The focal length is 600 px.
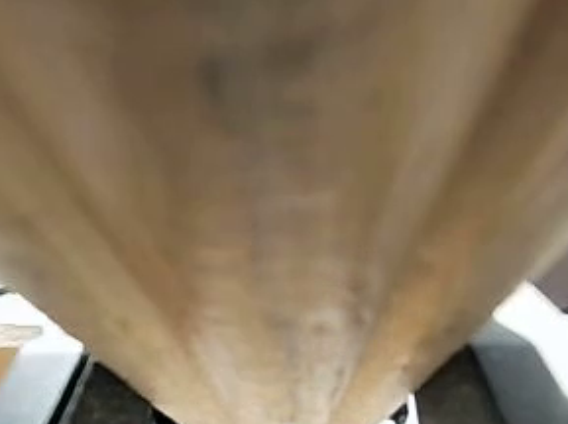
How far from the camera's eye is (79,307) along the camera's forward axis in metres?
0.060

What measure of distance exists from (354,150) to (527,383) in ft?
0.132

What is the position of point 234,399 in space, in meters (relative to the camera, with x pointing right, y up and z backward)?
(-0.006, -0.024, -0.076)

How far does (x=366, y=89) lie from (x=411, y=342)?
3.6 cm

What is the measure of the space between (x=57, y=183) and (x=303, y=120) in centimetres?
2.1

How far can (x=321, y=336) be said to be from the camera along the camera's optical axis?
0.063 meters

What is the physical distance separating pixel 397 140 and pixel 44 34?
0.081 ft

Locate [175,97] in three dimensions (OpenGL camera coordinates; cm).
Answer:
(-0.7, 0.8, -4.2)

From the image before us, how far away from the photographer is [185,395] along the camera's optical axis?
7.8 centimetres

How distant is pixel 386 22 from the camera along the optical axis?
1.52 inches

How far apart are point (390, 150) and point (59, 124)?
0.024 metres

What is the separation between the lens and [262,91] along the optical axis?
0.134 ft

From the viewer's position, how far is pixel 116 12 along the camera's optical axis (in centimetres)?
3.8

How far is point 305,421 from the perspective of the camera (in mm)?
82

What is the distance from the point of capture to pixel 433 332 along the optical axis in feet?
0.218

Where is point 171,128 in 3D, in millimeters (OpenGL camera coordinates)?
(-8, 6, -43)

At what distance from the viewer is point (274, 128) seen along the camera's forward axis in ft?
0.141
